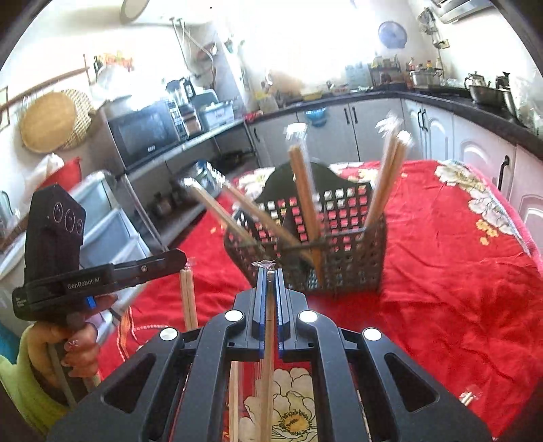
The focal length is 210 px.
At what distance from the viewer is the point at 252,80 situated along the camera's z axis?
5.993 feet

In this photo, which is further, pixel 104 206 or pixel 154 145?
pixel 154 145

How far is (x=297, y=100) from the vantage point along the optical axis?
5.764 feet

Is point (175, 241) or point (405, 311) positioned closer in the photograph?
point (405, 311)

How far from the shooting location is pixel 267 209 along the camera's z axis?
282 millimetres

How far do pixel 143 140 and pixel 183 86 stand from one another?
1.719ft

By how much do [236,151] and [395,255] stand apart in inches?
65.40

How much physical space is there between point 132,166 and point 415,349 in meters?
1.07

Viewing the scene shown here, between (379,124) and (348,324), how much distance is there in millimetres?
1525

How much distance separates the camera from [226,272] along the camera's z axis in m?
0.35

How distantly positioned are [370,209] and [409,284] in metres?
0.12

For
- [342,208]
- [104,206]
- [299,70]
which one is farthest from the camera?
[299,70]

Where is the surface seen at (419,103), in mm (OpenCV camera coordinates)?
(816, -651, 772)

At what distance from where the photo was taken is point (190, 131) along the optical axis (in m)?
1.11

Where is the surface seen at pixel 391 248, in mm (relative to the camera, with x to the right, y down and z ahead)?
(181, 36, 272)

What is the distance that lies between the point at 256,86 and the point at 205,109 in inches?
37.09

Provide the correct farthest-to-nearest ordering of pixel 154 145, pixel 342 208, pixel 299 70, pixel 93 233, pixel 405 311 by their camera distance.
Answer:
pixel 299 70 > pixel 154 145 > pixel 93 233 > pixel 342 208 > pixel 405 311

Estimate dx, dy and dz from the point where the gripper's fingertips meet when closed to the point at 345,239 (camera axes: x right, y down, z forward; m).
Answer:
(0.075, -0.020, 0.072)

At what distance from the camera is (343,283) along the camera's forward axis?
240 mm

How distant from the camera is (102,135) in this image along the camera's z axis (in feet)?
2.19

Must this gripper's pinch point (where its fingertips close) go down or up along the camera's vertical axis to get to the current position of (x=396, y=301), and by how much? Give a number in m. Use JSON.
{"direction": "down", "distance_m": 0.057}

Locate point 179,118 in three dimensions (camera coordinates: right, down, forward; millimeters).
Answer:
(-529, -609, 1017)

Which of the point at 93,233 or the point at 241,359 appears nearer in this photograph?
the point at 241,359

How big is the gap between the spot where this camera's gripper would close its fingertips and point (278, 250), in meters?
0.10

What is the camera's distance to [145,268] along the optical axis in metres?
0.15

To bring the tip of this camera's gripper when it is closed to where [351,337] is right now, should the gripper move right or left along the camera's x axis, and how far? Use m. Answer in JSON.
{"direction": "right", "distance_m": 0.032}

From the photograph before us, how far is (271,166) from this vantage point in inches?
70.61
